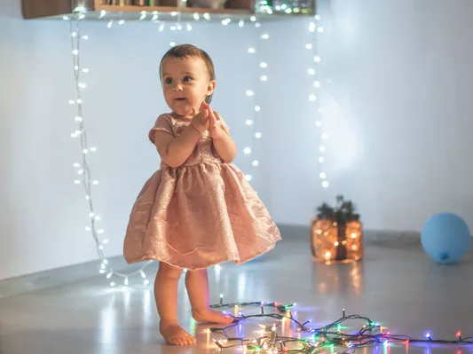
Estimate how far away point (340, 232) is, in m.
3.783
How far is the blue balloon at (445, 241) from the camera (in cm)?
357.8
